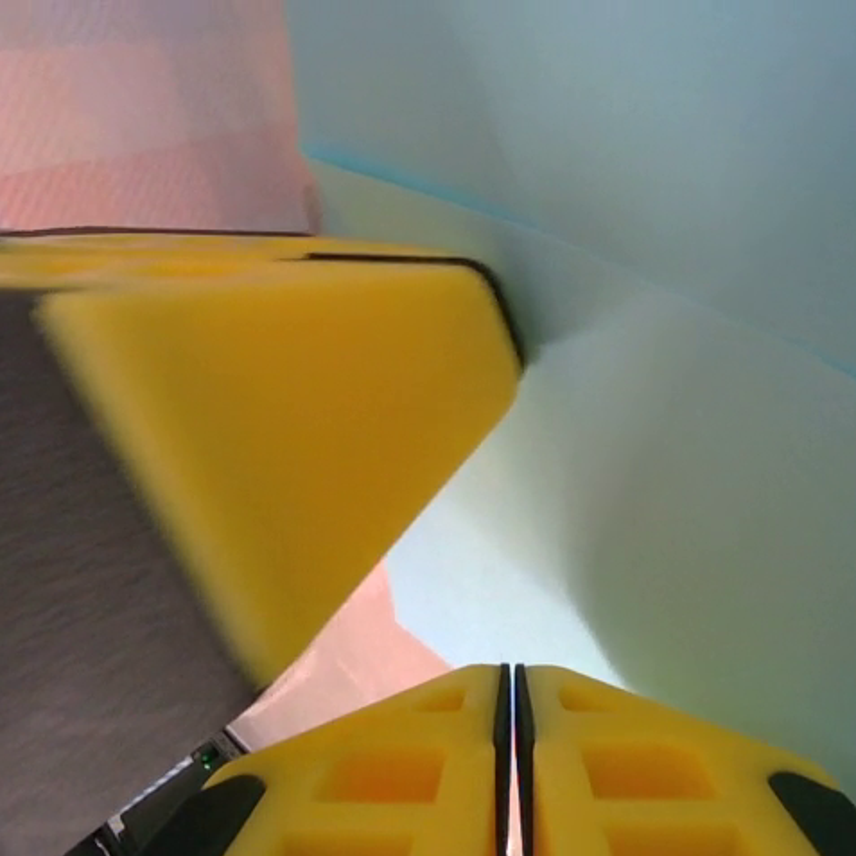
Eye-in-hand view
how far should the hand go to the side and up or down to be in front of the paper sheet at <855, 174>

0.025 metres right, 0.067 metres up

